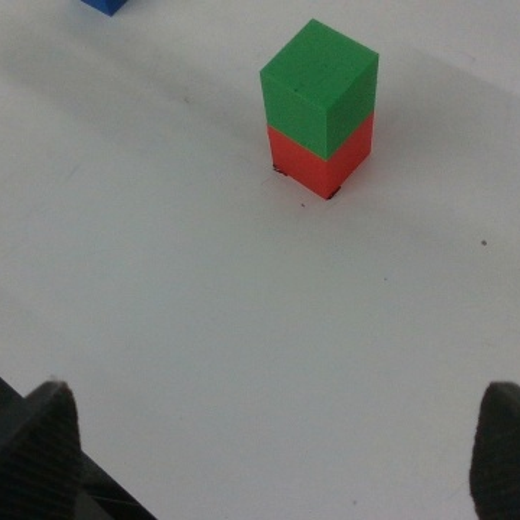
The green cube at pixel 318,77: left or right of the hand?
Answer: right
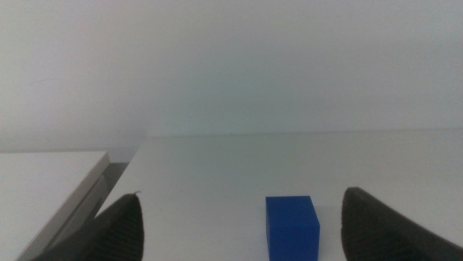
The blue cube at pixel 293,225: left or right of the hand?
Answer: right
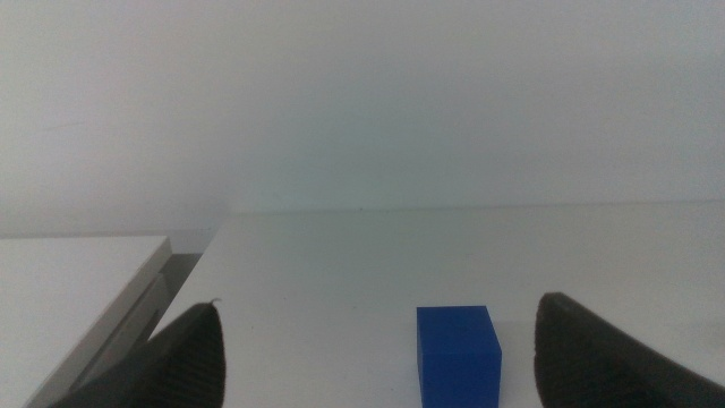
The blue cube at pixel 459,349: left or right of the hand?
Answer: right
